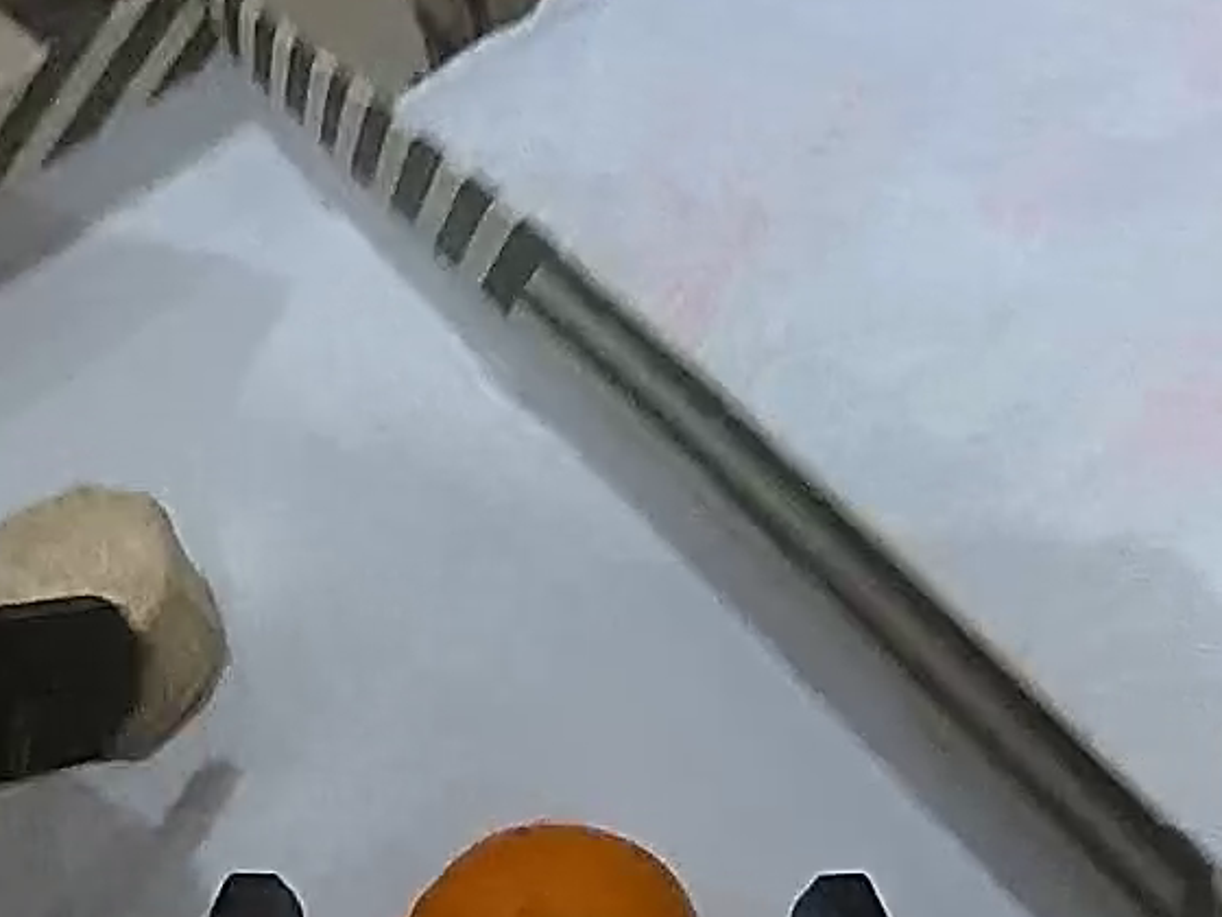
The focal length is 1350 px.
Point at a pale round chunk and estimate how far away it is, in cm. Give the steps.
Pixel: (81, 546)
Opposite edges: (14, 514), (209, 693)
Apparent size = √((209 - 14)² + (693 - 514)²) = 265 px
Actual size ≈ 3.5 cm
Depth = focal length · actual size / apparent size = 1350 · 3.5 / 265 = 17.8 cm
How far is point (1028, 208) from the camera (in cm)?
19.7
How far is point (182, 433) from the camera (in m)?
0.200
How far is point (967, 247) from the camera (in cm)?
19.4
